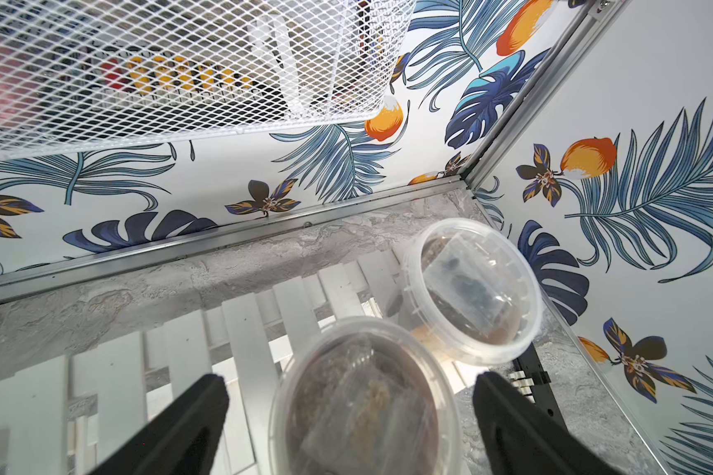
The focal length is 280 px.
In the wrist view, how should the gripper be shifted to sit in line with the container at column 471, row 293?
=> 5.9 cm to the right, 0.1 cm up
How far ahead of your fingertips is the container at column 471, row 293, counting only the way the gripper faces?
=> 4.7 cm
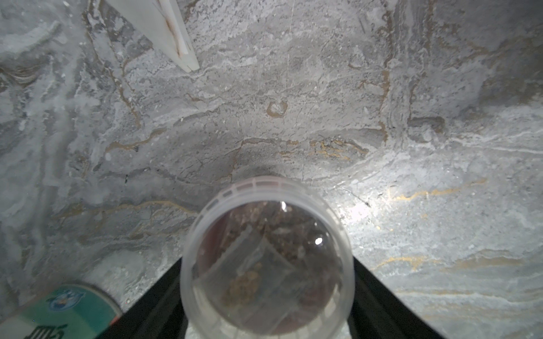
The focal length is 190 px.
In the wrist view, how should the gripper be shifted to sit in line with the container at column 74, row 312?
=> 12.4 cm to the left, 5.0 cm down
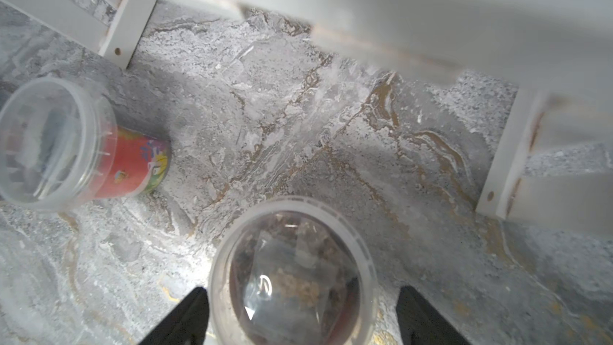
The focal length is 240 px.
In the wrist view, how should the gripper be shifted to sit in line with the red-labelled container at column 65, row 159?
=> 12.8 cm to the left, 3.1 cm up
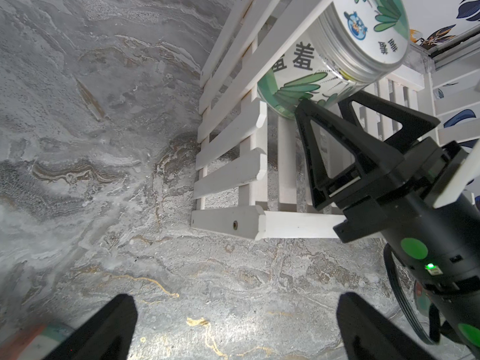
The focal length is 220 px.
In the wrist view, how should the gripper be shifted to sit in line with the green-labelled jar at column 353, row 45?
=> 7.6 cm to the right, 9.6 cm up
